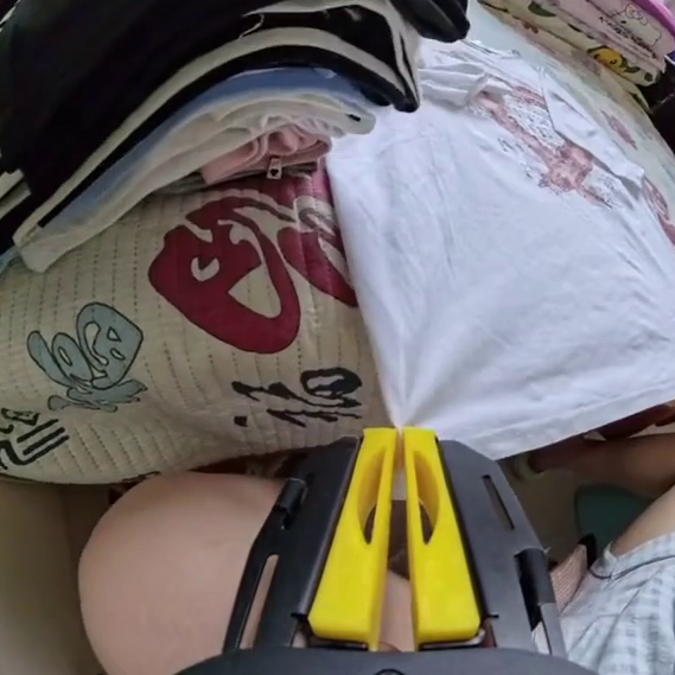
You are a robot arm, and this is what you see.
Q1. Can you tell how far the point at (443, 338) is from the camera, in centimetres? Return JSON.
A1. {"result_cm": 36.2}

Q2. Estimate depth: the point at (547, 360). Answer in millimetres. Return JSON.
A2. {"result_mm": 387}

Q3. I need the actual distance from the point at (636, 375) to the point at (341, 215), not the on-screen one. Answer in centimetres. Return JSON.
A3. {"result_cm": 52.2}

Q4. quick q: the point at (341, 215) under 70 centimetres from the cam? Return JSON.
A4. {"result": true}

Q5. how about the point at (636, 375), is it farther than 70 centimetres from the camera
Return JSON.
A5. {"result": false}

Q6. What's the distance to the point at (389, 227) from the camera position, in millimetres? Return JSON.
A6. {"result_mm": 402}

